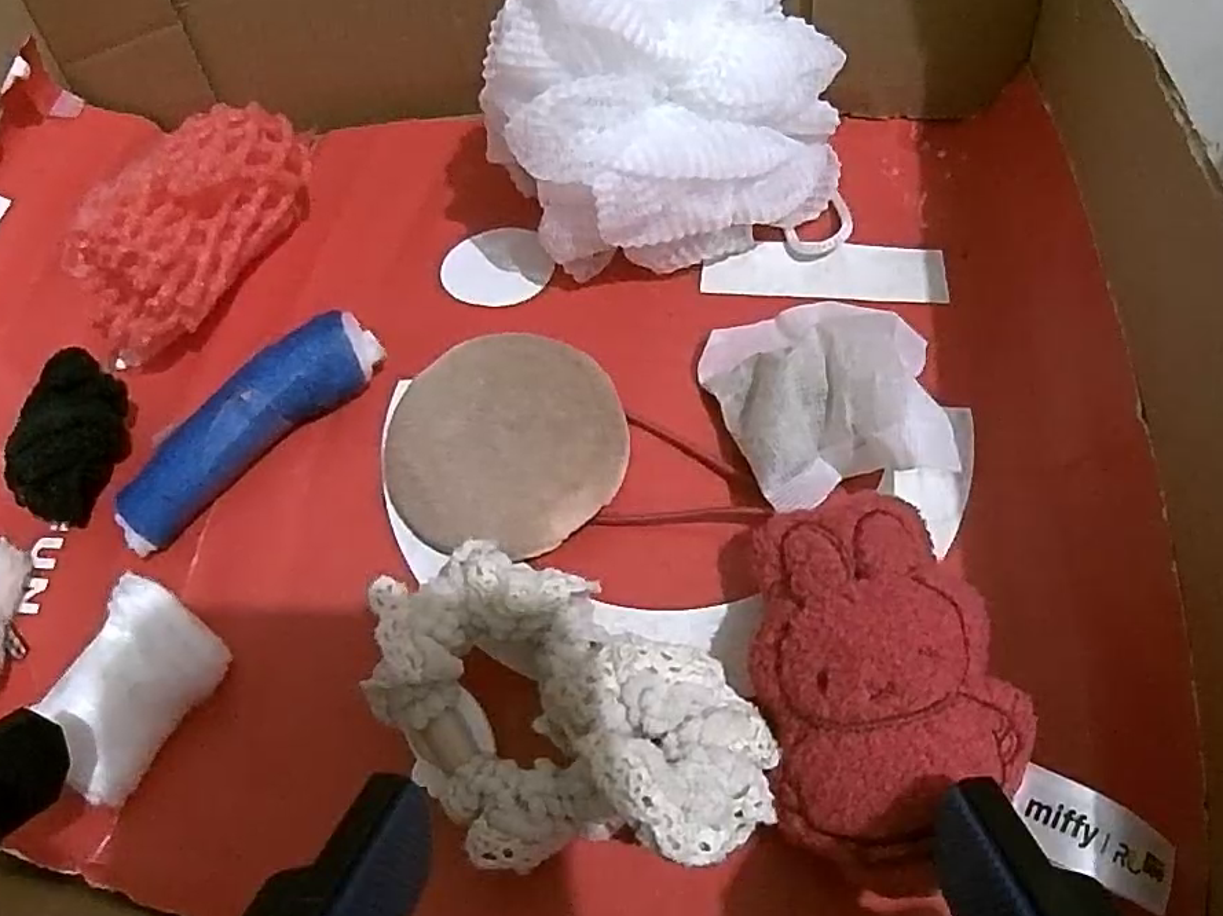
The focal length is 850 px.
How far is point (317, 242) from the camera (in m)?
0.230
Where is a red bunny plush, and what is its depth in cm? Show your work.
Location: (878, 692)
Edge pixels: (757, 697), (988, 655)
Size in pixels = sqrt((988 - 757)**2 + (697 - 655)**2) = 235 px
Actual size ~ 3.9 cm
Distance = focal length * actual size / size in pixels = 850 * 3.9 / 235 = 14.1 cm
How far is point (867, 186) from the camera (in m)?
0.225
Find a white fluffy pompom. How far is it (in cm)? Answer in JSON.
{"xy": [656, 91], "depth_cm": 17.0}
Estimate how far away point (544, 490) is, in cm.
17.2
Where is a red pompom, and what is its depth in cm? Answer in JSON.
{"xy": [160, 240], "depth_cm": 18.3}
